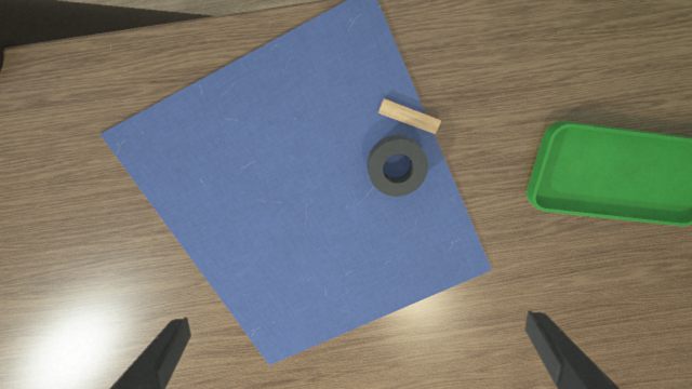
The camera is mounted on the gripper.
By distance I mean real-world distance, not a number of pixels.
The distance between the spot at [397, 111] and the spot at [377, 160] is 5.3 centimeters.
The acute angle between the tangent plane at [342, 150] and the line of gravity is 90°.
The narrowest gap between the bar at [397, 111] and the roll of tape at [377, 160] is 1.3 centimeters.
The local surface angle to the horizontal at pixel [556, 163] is 0°.
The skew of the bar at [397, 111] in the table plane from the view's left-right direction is 21°.
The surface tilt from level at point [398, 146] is 1°.
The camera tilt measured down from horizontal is 68°.
